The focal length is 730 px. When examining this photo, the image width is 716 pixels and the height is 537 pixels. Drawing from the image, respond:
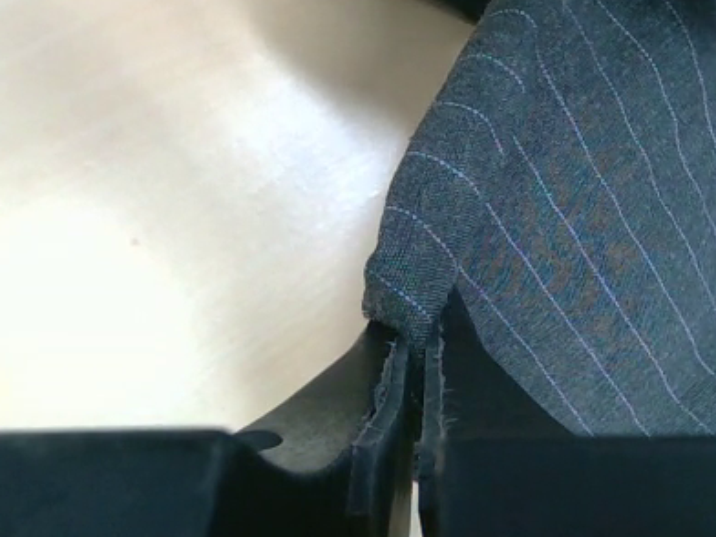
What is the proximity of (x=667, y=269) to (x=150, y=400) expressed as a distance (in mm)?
129

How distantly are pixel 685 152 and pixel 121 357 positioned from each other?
0.145m

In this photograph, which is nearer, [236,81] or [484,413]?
[484,413]

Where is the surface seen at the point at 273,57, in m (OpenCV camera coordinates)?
(-0.022, -0.056, 0.190)

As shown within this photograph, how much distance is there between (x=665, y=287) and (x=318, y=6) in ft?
0.377

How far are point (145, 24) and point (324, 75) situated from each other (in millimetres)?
47

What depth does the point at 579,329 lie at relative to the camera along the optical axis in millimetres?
158

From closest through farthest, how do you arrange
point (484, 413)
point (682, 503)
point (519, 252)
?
point (682, 503) < point (484, 413) < point (519, 252)

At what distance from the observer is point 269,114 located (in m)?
0.190

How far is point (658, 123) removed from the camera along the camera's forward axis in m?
0.153

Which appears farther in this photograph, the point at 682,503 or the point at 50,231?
the point at 50,231

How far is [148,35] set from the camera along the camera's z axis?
0.617 feet

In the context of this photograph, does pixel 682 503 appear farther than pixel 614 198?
No

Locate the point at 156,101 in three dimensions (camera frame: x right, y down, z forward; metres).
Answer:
(-0.051, -0.043, 0.188)

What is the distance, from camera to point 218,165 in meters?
0.189

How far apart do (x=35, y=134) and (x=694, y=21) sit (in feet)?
0.526

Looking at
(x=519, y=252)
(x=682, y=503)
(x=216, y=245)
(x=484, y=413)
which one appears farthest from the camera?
(x=216, y=245)

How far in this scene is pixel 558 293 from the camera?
0.509 ft

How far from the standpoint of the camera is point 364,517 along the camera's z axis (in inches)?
2.28

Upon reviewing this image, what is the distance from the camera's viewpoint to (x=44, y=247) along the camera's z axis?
7.35 inches

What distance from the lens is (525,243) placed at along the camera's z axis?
15.1 centimetres

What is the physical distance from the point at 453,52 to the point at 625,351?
9.2 centimetres

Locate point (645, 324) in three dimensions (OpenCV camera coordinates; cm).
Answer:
(6.6, 1.3, 16.1)
